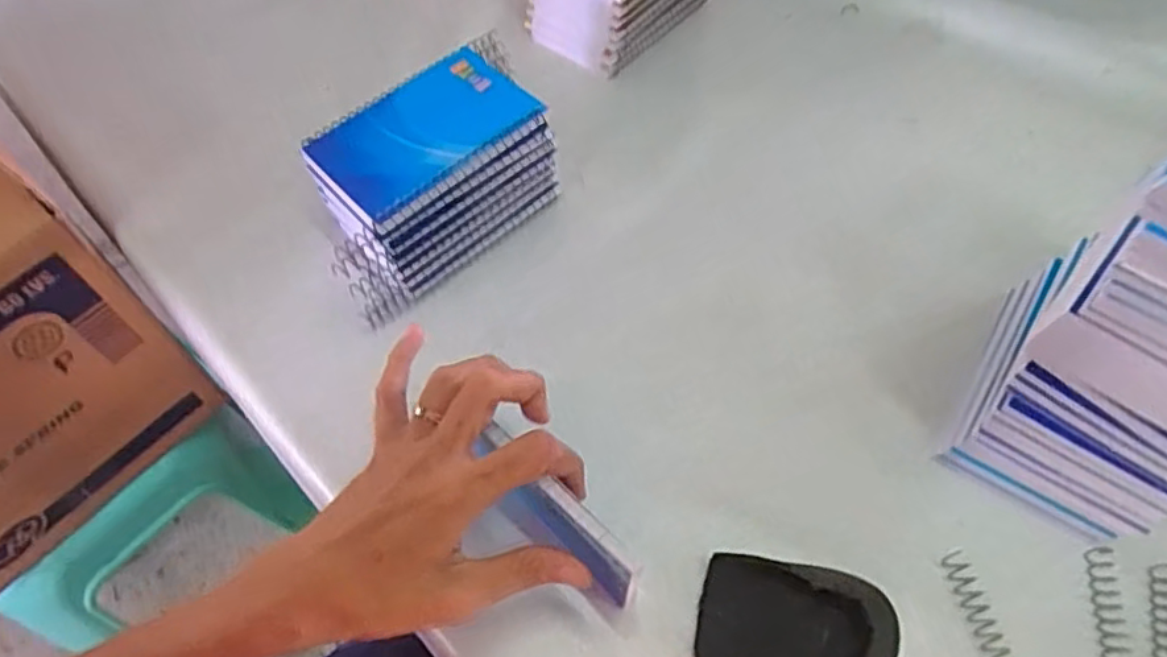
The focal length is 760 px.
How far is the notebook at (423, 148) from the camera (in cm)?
45.4
